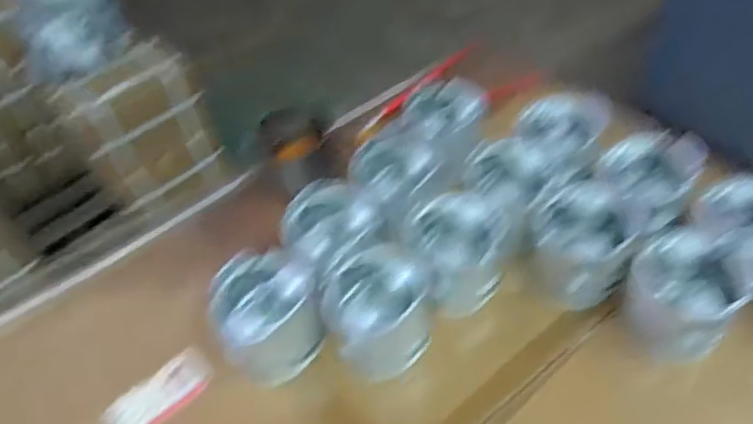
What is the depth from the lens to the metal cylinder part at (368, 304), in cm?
56.8
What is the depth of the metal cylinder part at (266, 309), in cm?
57.4
